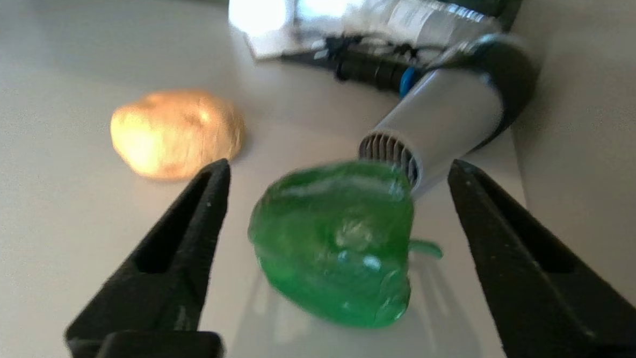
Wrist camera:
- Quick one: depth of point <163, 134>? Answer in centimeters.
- 22.8 cm
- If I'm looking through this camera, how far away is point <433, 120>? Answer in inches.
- 9.6 in
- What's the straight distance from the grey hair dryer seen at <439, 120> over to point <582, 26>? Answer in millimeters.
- 143 mm
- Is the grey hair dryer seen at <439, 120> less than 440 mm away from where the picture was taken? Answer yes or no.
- yes
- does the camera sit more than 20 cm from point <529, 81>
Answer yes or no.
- yes
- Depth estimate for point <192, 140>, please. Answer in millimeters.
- 236 mm
